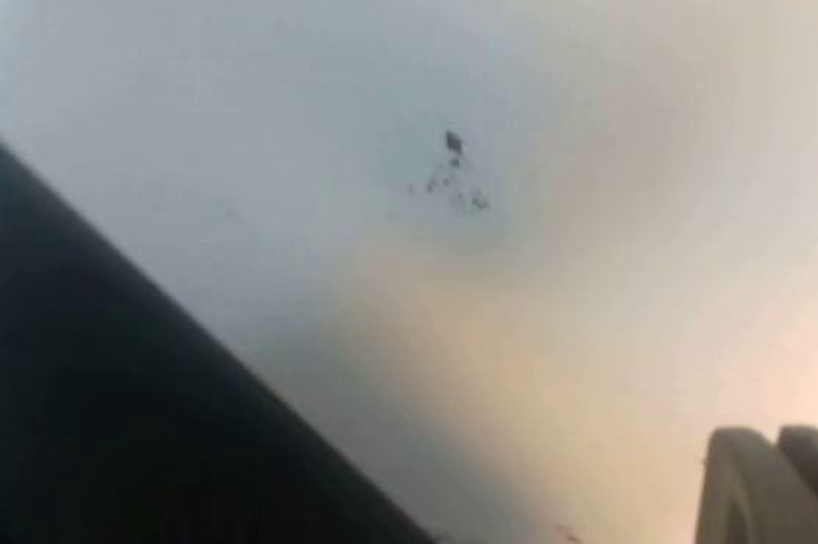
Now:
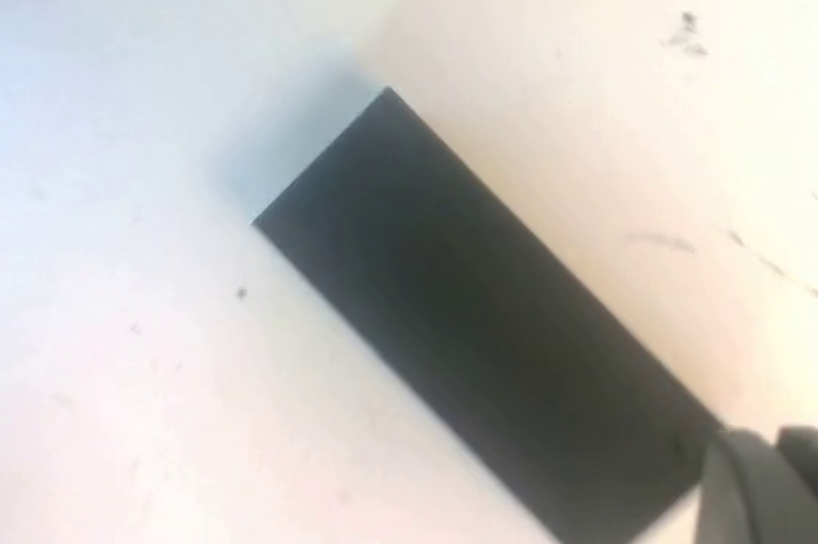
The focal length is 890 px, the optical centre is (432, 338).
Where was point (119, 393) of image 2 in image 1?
out of view
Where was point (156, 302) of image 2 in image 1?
out of view
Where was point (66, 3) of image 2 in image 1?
out of view
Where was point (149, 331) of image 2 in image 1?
out of view
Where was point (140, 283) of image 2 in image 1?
out of view
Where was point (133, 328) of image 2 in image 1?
out of view
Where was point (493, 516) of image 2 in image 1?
out of view
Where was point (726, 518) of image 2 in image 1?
on the gripper
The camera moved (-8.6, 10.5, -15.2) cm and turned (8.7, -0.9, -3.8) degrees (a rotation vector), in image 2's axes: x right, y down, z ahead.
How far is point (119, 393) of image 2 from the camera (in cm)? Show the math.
In image 1: out of view, so can't triangulate
Depth ≈ 37.9 cm
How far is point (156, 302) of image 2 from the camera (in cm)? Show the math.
In image 1: out of view, so can't triangulate
Depth ≈ 37.7 cm
